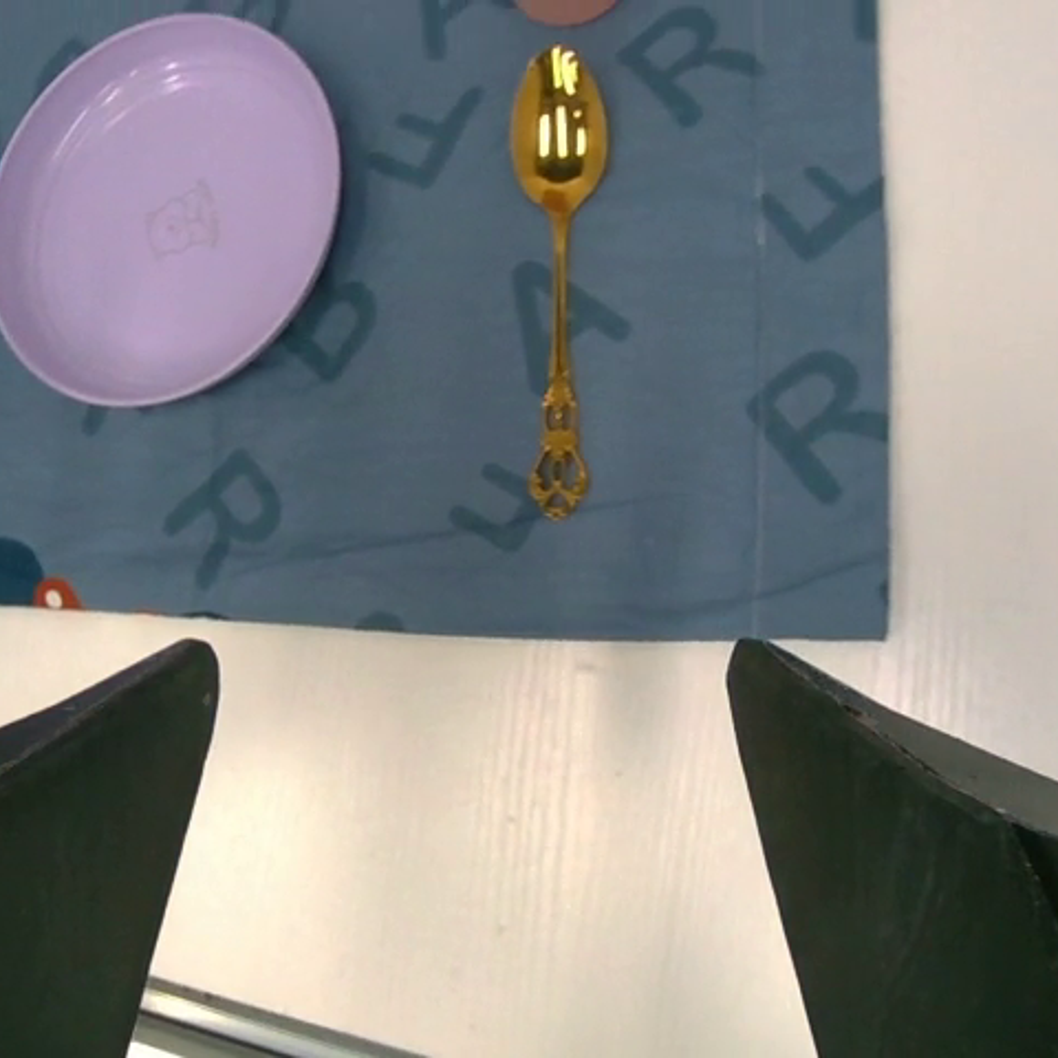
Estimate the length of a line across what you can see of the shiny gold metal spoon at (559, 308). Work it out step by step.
True span ≈ 20.3 cm
Endpoints: (559, 47), (559, 519)
Span in the image = 519 - 47 = 472 px
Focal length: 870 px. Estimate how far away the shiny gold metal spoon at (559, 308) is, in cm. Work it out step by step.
Distance = focal length · true span / span in the image = 870 · 20.3 / 472 = 37.4 cm
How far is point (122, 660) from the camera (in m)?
0.419
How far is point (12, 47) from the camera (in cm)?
48.2
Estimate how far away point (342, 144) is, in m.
0.419
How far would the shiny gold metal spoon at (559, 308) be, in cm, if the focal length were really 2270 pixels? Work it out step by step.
Distance = focal length · true span / span in the image = 2270 · 20.3 / 472 = 97.6 cm
